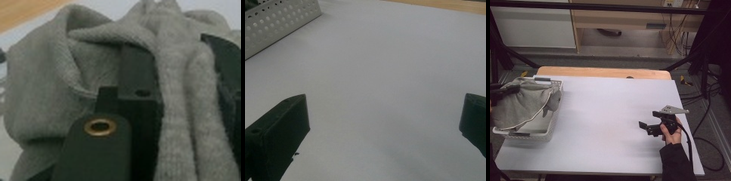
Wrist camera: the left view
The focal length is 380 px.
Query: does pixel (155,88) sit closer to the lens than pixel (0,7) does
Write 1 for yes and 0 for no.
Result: 1
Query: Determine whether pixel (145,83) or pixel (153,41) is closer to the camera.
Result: pixel (145,83)
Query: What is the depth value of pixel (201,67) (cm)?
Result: 9.6 cm
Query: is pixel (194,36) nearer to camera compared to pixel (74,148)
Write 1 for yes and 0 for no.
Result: 0
